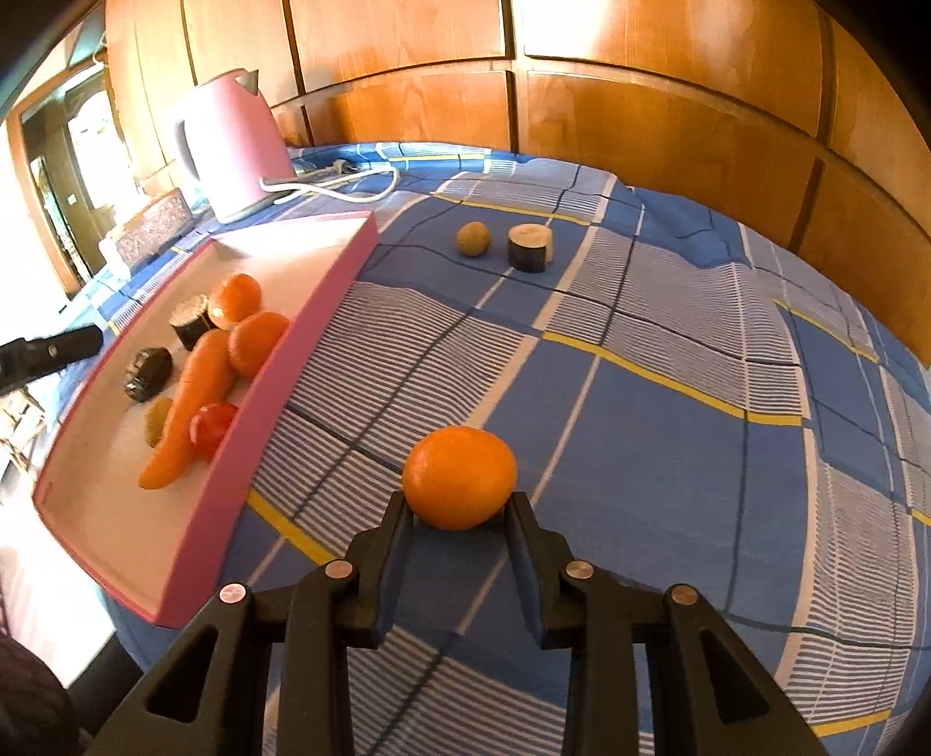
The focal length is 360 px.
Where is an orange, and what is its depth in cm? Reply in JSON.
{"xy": [460, 473], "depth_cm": 10.5}
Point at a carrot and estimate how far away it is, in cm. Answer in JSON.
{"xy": [208, 376], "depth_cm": 15.4}
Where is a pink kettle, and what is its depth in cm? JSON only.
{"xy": [227, 140], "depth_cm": 31.1}
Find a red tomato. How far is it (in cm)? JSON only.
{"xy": [211, 421], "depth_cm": 13.4}
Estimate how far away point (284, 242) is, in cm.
27.4
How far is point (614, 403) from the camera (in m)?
0.16
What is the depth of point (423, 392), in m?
0.17
